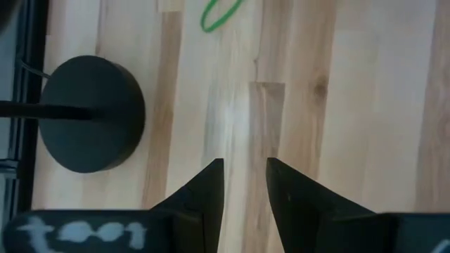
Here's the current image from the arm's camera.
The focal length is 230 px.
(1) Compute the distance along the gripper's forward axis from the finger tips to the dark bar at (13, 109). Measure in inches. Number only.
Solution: 4.3
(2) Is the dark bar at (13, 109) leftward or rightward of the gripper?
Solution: left
